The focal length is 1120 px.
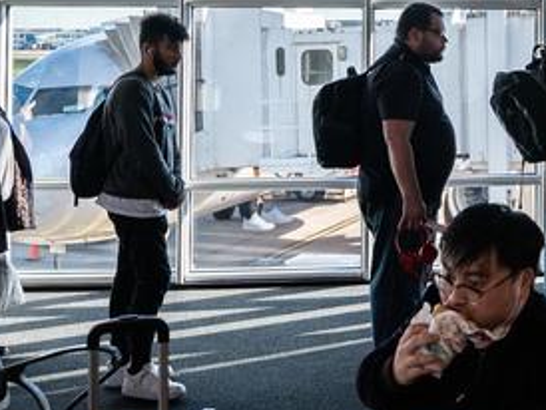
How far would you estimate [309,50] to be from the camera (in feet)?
28.7

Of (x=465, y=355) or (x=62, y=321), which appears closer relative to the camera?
(x=465, y=355)

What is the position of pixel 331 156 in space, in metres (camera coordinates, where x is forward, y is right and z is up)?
(4.41, 0.23, 0.19)

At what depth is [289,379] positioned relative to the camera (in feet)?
17.9

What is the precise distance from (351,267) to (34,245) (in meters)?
2.49

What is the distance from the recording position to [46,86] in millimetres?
8614

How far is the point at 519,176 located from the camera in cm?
887

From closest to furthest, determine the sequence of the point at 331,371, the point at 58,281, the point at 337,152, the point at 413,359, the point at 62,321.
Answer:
the point at 413,359 → the point at 337,152 → the point at 331,371 → the point at 62,321 → the point at 58,281

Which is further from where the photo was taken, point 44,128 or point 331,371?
point 44,128

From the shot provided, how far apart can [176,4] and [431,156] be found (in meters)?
4.55

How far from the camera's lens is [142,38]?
15.2 feet

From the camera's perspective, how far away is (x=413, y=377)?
1951mm

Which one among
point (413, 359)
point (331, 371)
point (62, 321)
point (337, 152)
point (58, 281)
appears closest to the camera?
point (413, 359)

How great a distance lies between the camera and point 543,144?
5136 millimetres

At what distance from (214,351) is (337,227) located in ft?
9.50

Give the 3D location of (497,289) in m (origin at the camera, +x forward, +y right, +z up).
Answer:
(1.96, 0.39, -0.15)

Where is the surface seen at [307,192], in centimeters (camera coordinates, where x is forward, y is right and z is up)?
(864, 27, 10)

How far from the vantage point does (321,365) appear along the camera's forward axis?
5.78 meters

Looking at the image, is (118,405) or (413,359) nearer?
(413,359)

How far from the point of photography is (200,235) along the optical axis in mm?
8703

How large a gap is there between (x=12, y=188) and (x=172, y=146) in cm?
74

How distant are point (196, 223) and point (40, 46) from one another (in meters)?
1.79

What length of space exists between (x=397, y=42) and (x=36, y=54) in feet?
16.0
